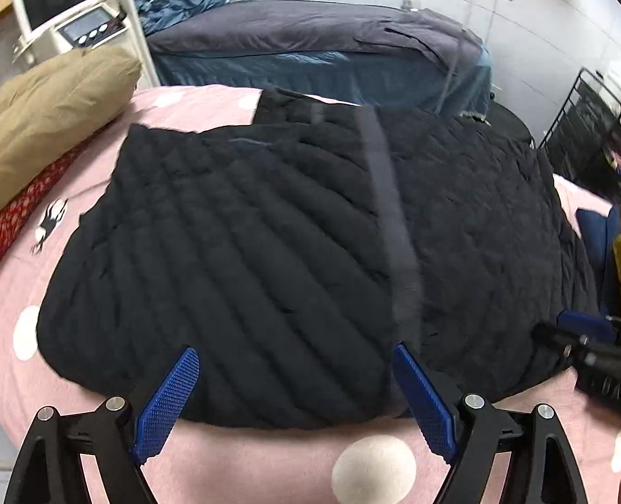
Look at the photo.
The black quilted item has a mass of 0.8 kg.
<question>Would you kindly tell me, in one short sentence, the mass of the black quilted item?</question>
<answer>The black quilted item has a mass of 0.8 kg.</answer>
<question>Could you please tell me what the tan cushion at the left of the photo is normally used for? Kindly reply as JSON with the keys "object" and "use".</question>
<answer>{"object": "tan cushion", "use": "resting or supporting the head or body comfortably"}</answer>
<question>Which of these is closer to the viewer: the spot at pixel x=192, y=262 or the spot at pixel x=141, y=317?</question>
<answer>The spot at pixel x=141, y=317.</answer>
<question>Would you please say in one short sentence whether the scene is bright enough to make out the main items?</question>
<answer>Yes, the scene is lit well enough to make out the main items clearly.</answer>
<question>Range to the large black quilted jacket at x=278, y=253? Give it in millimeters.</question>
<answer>178 mm.</answer>
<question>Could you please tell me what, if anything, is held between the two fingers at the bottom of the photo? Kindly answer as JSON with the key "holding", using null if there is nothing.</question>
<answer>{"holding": null}</answer>
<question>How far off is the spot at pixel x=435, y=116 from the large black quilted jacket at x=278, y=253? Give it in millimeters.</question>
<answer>182 mm.</answer>
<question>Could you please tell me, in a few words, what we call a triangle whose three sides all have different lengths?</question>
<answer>A scalene triangle</answer>
